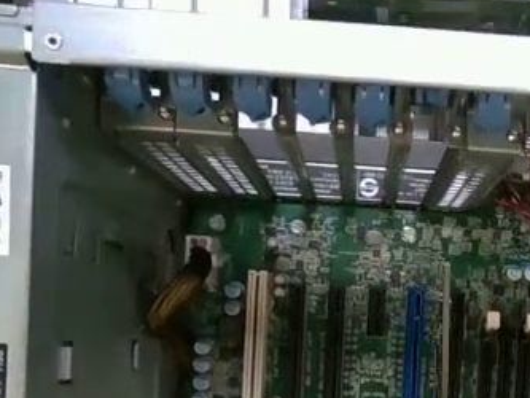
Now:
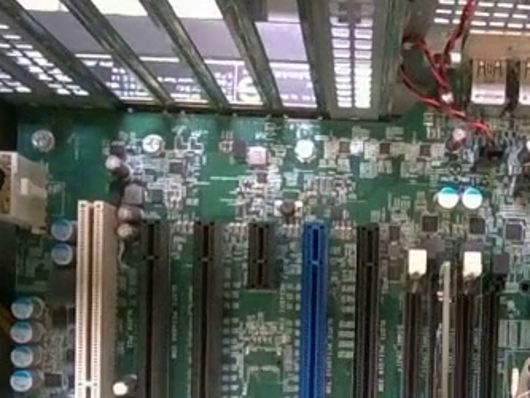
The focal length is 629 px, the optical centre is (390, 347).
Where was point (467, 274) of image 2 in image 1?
[528, 330]
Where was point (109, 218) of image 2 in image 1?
[268, 283]
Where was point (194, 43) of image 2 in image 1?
[355, 174]
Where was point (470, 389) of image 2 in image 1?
out of view
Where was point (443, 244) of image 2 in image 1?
[509, 305]
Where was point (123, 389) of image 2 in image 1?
out of view
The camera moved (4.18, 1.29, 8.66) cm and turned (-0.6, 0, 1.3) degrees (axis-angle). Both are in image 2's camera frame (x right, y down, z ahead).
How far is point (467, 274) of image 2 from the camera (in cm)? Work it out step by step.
In image 1: (528, 330)
Lens distortion: small
Corrected for the turn = (528, 330) rotated by (0.6, 0, -1.3) degrees = (528, 320)
Shift in x = 528 - 467 = 61 px
Pixels from centre = 528 - 390 = 138 px
Depth = (focal length * move right - pixels from centre * move ahead) / shift = (629 * 4.18 - 138 * 8.66) / 61 = (2629.22 - 1195.08) / 61 = 1434.14 / 61 = 23.5 cm
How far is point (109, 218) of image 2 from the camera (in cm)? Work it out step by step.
In image 1: (268, 283)
Lens distortion: small
Corrected for the turn = (268, 283) rotated by (0.6, 0, -1.3) degrees = (266, 279)
Shift in x = 266 - 109 = 157 px
Pixels from centre = 266 - 390 = -124 px
Depth = (focal length * move right - pixels from centre * move ahead) / shift = (629 * 4.18 - (-124) * 8.66) / 157 = (2629.22 - (-1073.84)) / 157 = 3703.06 / 157 = 23.6 cm
